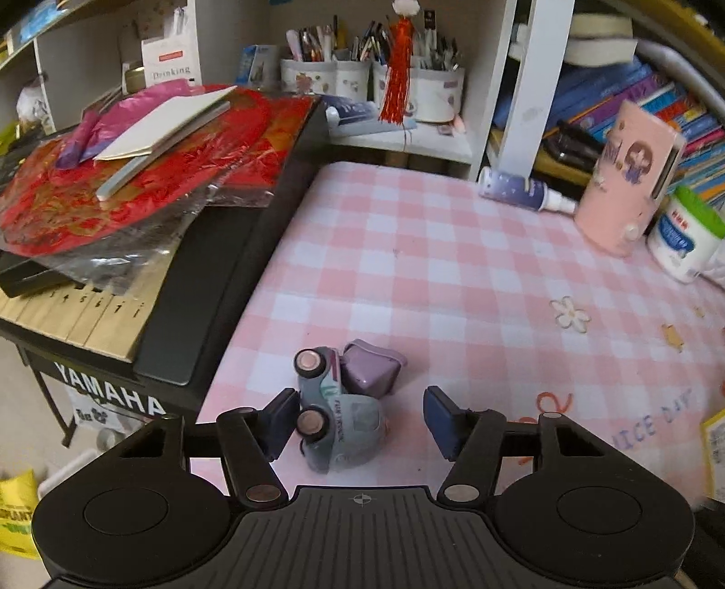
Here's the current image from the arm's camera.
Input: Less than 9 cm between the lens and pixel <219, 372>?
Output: no
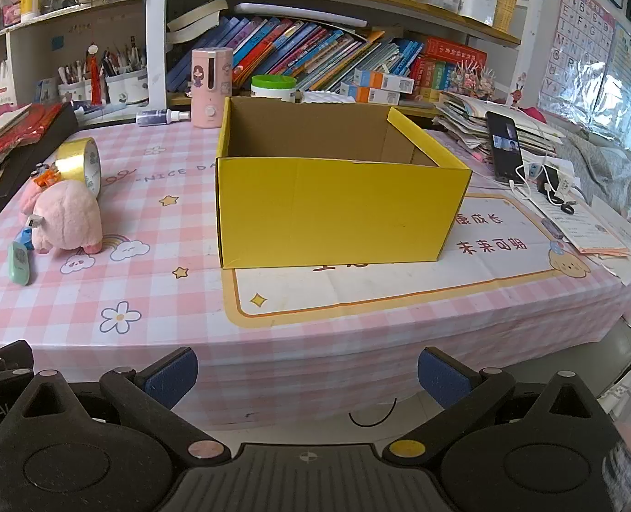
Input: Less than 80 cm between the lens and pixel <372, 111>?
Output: yes
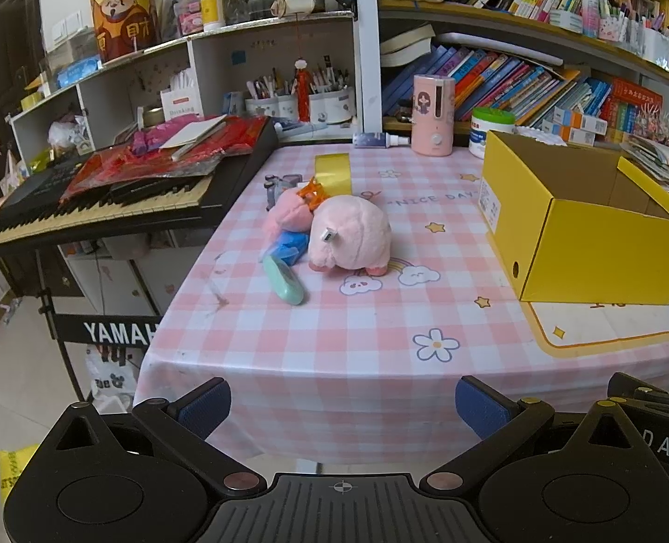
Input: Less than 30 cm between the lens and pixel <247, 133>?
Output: no
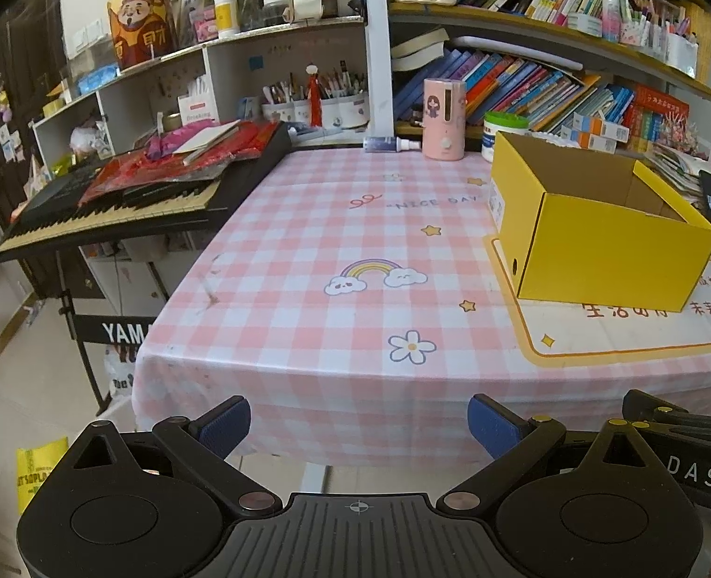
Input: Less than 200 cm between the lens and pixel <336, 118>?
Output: yes
